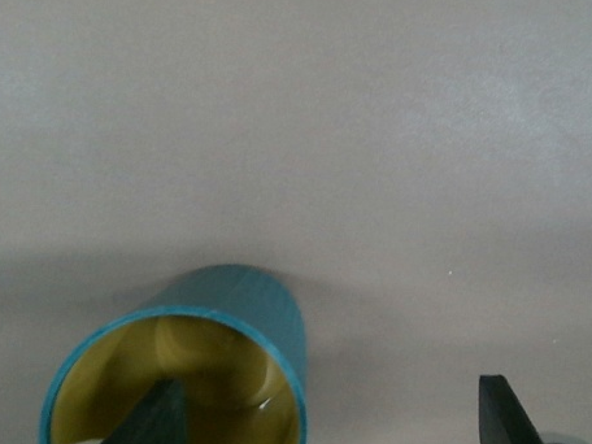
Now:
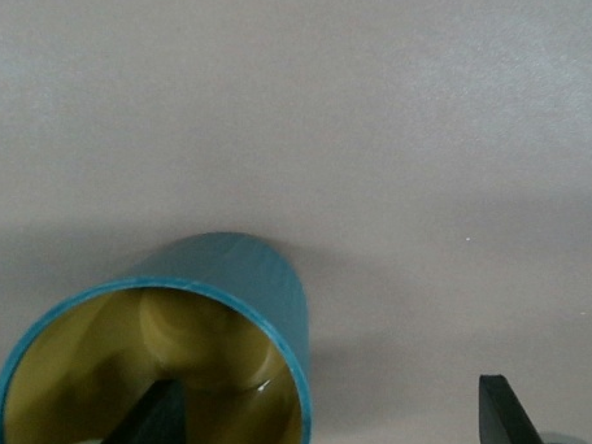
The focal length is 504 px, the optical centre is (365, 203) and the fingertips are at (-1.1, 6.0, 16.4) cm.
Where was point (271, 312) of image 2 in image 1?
[275, 336]
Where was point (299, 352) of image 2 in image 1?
[299, 371]
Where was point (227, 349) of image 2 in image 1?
[234, 370]
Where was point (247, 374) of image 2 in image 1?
[250, 393]
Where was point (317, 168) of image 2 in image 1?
[316, 208]
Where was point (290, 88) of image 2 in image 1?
[293, 138]
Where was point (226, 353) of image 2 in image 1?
[232, 373]
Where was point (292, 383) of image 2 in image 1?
[291, 398]
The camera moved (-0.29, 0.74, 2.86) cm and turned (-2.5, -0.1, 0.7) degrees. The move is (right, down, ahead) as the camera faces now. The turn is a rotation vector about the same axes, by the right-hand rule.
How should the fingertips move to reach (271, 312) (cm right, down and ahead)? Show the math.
In image 1: (275, 336)
Lens distortion: small
Corrected for the turn = (275, 336) rotated by (2.5, 0.1, -0.7) degrees = (278, 314)
Shift in x = 278 - 271 = 7 px, too small to triangulate
Depth: about 15.0 cm
Right of the camera = (x - centre x) * depth / focal length = (271 - 365) * 15.0 / 504 = -2.8 cm
Down from the camera = (y - centre y) * depth / focal length = (312 - 203) * 15.0 / 504 = 3.2 cm
Offset = (right, down, depth) - fingertips = (-2.8, 3.2, 15.0) - (-1.1, 6.0, 16.4) = (-1.7, -2.8, -1.4) cm
Would closing now pinch that exact spot? no
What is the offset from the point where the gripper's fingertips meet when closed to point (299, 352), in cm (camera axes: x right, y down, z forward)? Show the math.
In image 1: (299, 371)
Lens distortion: small
Corrected for the turn = (299, 371) rotated by (2.5, 0.1, -0.7) degrees = (303, 348)
Shift in x = 303 - 299 = 4 px, too small to triangulate
Depth: about 15.3 cm
Right of the camera = (x - centre x) * depth / focal length = (299 - 365) * 15.3 / 504 = -2.0 cm
Down from the camera = (y - centre y) * depth / focal length = (352 - 203) * 15.3 / 504 = 4.5 cm
Offset = (right, down, depth) - fingertips = (-2.0, 4.5, 15.3) - (-1.1, 6.0, 16.4) = (-0.9, -1.5, -1.1) cm
Would closing now pinch that exact spot? maybe
